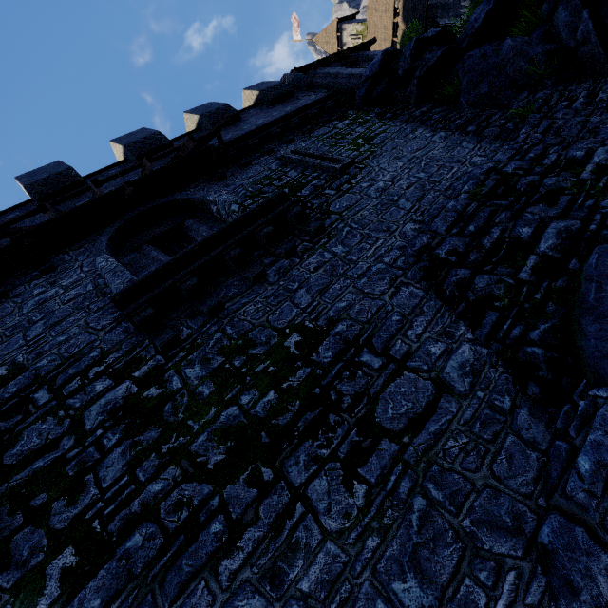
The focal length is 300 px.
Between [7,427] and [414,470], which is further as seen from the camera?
[7,427]

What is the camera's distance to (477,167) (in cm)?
695

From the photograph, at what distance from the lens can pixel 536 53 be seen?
923 centimetres

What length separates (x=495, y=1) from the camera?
10.9 metres

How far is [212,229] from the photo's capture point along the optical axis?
26.2 feet

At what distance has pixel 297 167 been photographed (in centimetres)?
898

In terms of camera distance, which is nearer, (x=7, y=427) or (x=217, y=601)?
(x=217, y=601)

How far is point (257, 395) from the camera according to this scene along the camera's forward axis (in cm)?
413

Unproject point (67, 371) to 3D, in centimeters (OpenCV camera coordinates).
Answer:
(-378, 109, 487)

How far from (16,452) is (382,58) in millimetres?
15177

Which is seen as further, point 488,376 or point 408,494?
point 488,376

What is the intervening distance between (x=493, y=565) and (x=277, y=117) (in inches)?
500

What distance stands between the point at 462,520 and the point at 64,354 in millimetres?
6124

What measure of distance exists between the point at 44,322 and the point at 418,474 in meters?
6.82

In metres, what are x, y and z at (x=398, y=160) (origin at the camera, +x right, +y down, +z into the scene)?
(2.62, -3.98, 8.41)

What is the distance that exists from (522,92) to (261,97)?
9261 millimetres

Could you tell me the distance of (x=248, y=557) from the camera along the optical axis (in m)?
2.97

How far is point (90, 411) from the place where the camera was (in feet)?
14.1

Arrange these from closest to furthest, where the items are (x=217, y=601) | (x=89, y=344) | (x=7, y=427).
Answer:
(x=217, y=601), (x=7, y=427), (x=89, y=344)

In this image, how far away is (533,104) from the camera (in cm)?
867

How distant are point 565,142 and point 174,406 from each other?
9839 millimetres

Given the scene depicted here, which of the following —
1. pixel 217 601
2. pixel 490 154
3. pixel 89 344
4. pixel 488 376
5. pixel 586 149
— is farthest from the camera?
pixel 490 154

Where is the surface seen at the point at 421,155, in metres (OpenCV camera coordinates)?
(3.25, -4.12, 8.42)
